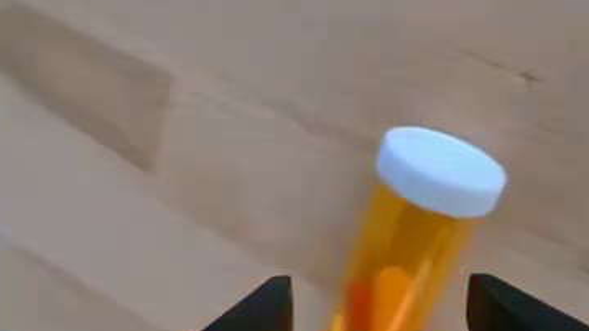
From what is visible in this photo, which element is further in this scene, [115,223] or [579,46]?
[115,223]

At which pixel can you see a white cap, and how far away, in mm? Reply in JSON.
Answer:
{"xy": [441, 170], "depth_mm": 108}

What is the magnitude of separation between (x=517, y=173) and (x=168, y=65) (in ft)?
0.303

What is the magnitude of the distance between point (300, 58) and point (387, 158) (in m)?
0.035

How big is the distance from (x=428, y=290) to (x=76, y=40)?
11.7cm

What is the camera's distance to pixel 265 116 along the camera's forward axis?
5.44 inches

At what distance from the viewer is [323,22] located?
0.412 ft

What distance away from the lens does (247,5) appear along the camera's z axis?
0.132m

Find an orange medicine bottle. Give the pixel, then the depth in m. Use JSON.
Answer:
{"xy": [402, 265], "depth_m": 0.122}

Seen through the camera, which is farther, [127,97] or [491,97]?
[127,97]

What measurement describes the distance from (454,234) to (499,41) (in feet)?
0.141

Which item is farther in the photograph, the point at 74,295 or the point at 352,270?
the point at 74,295

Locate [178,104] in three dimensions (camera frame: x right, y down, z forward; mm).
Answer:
(-31, -16, 148)

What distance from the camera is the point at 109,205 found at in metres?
0.168

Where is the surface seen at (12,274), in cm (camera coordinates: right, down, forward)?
(-10.1, 3.9, 19.7)

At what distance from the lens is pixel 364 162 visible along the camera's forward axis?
131mm

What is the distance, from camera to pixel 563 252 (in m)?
0.117

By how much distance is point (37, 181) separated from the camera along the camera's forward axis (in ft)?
0.583

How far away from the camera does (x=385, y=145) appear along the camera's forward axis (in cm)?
11.4
